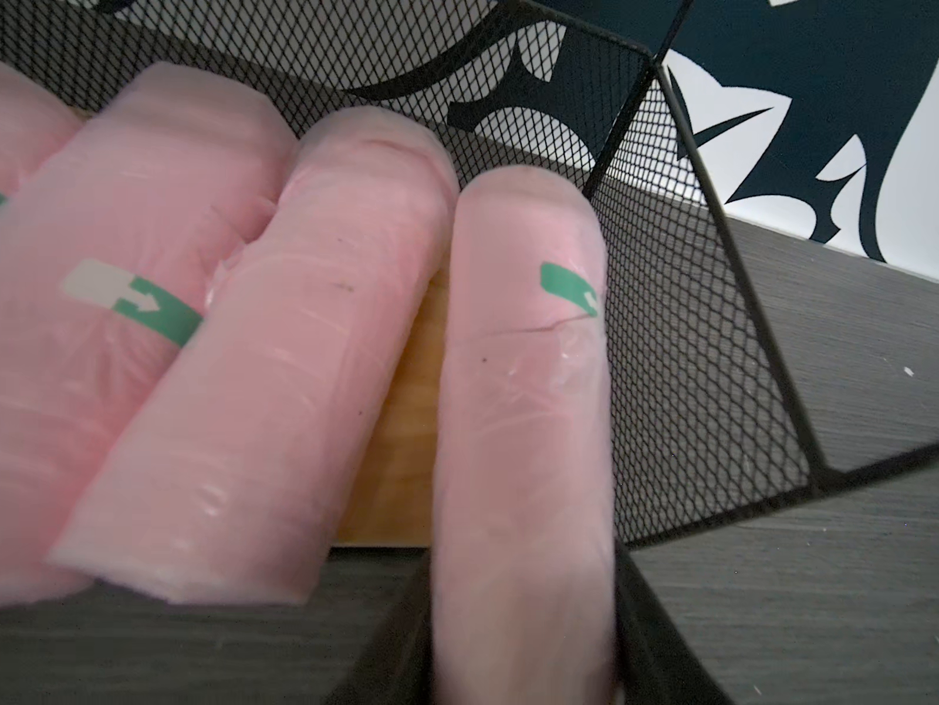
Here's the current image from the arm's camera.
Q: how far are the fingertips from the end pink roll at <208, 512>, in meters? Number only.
0.066
